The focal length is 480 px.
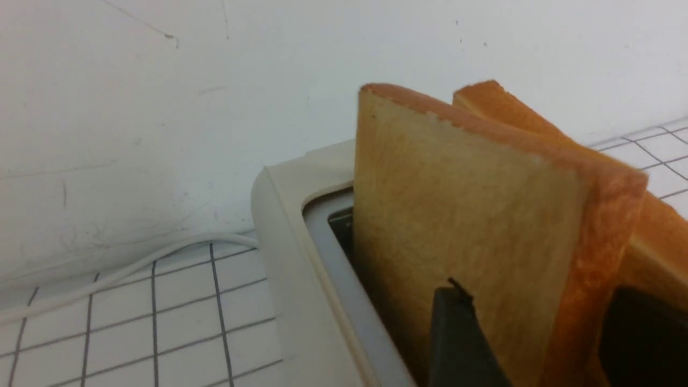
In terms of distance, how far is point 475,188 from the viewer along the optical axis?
0.112 meters

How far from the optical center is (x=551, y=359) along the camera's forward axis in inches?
3.82

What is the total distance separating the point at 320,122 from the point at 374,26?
9.0cm

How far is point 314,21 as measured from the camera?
367 mm

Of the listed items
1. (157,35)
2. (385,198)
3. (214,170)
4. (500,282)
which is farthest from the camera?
(214,170)

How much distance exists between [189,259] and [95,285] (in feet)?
0.255

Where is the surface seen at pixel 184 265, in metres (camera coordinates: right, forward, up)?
(-0.146, 0.435, -0.059)

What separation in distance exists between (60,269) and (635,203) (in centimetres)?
45.3

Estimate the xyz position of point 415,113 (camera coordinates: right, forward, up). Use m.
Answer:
(0.018, 0.131, 0.023)

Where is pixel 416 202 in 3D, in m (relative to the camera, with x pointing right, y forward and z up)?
(0.019, 0.137, -0.001)

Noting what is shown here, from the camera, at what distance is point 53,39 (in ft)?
1.040

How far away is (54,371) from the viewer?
353 mm

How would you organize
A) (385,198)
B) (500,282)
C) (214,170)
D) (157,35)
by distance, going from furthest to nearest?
(214,170) > (157,35) > (385,198) > (500,282)

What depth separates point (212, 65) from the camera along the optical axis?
1.183ft

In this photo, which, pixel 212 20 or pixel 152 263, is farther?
pixel 152 263

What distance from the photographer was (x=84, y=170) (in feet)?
1.234

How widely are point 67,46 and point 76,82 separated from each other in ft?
0.082

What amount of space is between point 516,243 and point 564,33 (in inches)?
16.40

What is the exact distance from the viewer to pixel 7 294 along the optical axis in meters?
0.411

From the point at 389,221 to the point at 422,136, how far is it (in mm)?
33

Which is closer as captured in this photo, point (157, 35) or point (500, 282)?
point (500, 282)

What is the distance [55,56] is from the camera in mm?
323

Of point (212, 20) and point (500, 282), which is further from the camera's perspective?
point (212, 20)
